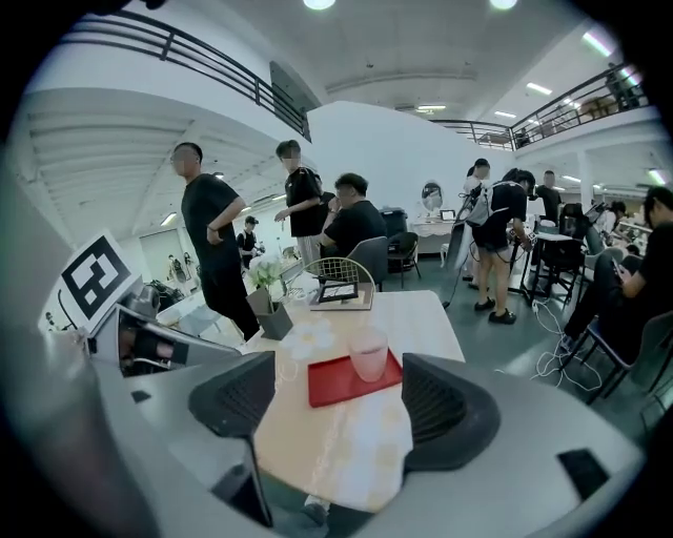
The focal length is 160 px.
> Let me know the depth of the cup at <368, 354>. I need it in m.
0.258 m
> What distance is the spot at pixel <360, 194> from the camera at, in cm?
113.8 cm
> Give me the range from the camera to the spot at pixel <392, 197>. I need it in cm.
271.5 cm
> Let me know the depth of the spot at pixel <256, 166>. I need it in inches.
100.9 in
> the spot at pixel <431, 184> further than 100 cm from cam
yes
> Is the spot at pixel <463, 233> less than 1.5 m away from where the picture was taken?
yes
